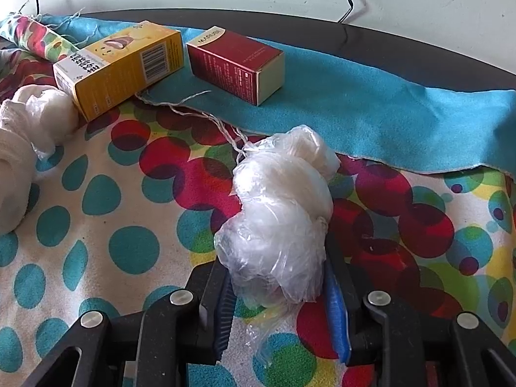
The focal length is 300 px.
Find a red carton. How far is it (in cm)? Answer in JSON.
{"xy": [240, 64], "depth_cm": 16.9}
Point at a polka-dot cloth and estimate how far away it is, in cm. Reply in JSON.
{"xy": [128, 206], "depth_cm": 13.7}
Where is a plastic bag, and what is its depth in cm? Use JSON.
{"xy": [270, 246], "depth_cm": 9.2}
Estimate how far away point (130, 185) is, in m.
0.144
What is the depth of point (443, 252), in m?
0.124
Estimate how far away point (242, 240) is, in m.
0.097
